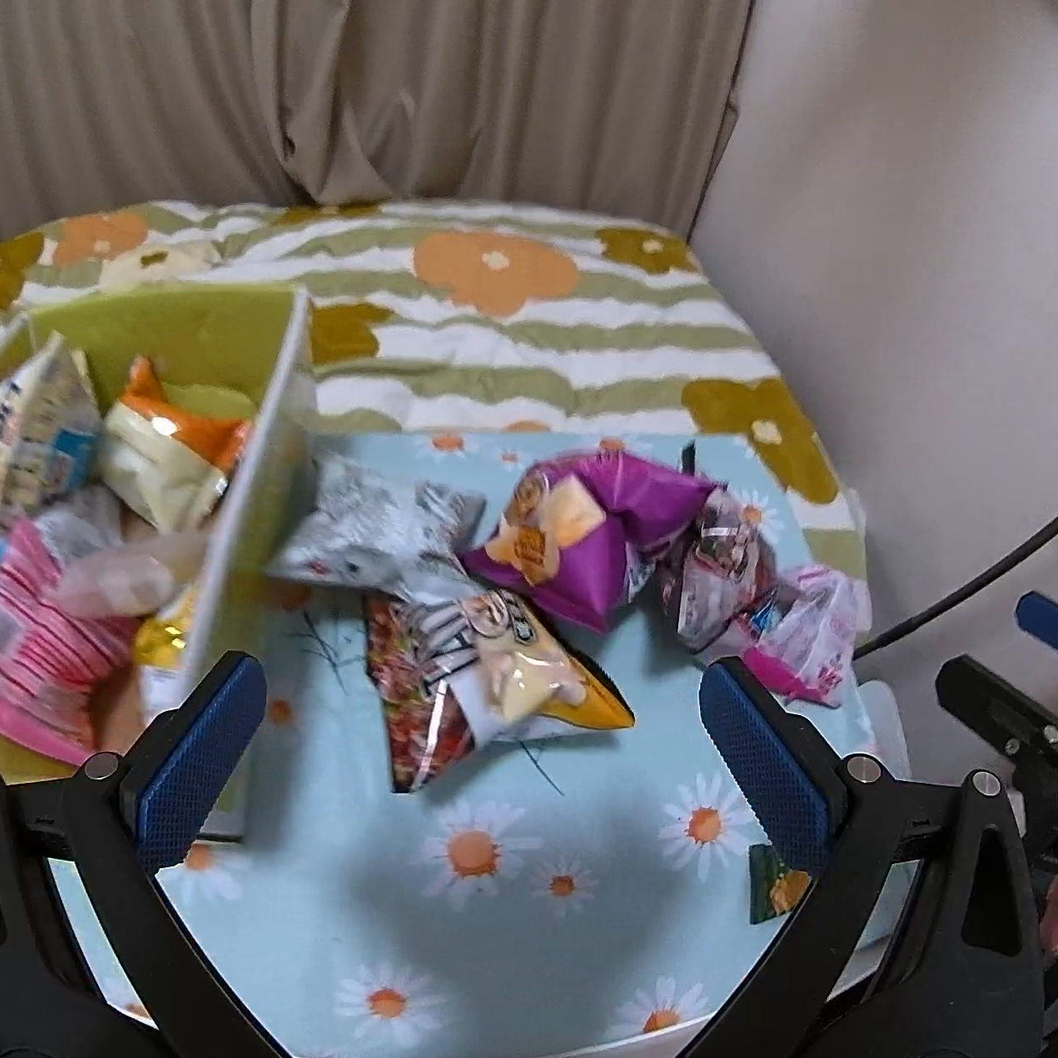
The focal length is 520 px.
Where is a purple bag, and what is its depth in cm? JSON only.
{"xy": [585, 526], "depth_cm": 25.1}
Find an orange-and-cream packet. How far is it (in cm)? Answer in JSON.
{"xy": [167, 458], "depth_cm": 28.4}
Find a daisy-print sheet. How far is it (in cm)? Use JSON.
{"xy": [558, 897], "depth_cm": 22.6}
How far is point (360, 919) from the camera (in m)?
0.21
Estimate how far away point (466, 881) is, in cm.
23.0
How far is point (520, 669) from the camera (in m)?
0.24
